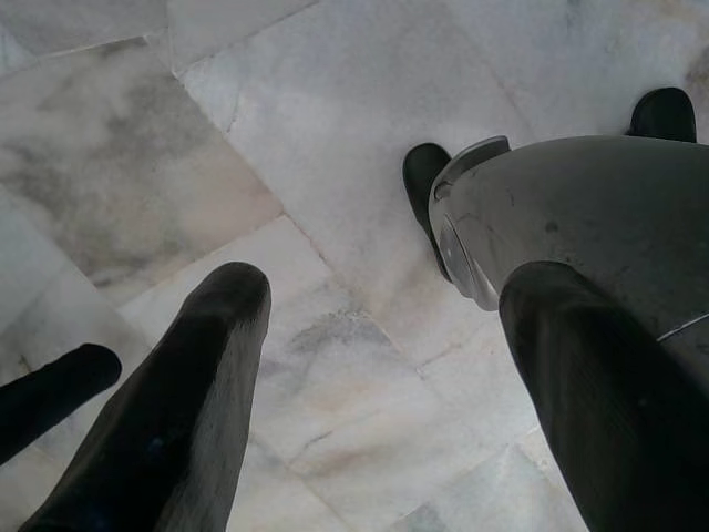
i need the depth for the spot at pixel [468, 381]
Give it in inches.

~25.3 inches

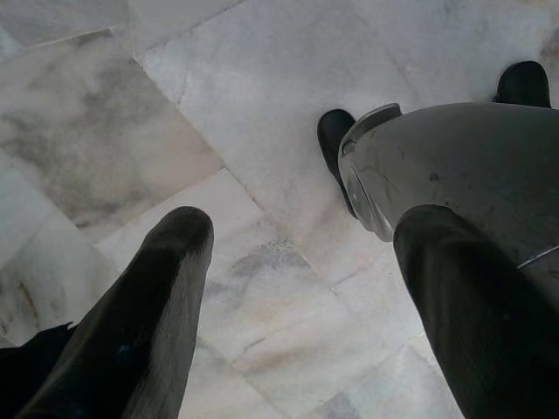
i need the depth for the spot at pixel [331, 401]
Give it in inches.

~27.9 inches

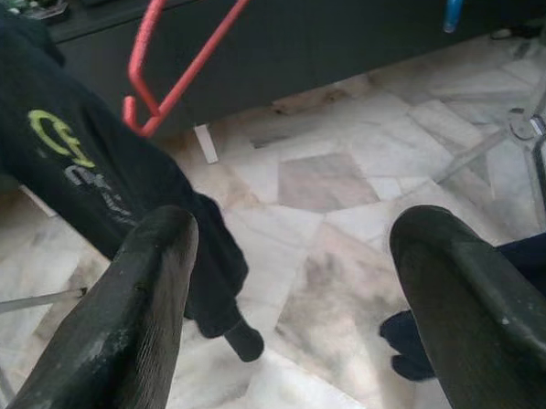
i need the depth for the spot at pixel [162, 251]
Give it in inches.

~2.9 inches

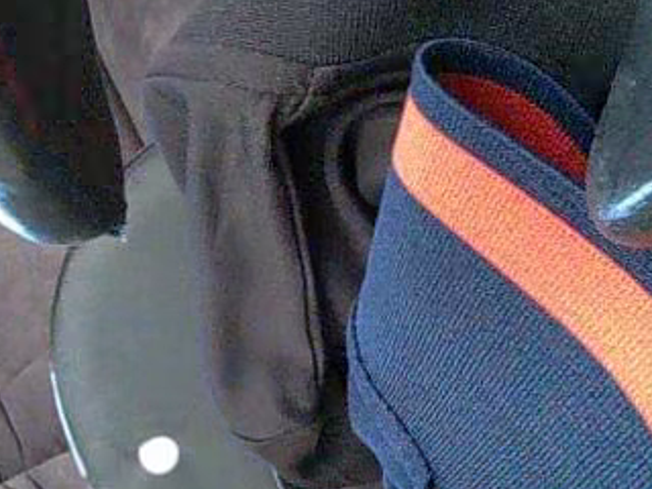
i need the depth for the spot at pixel [410, 324]
Give it in inches.

~5.6 inches

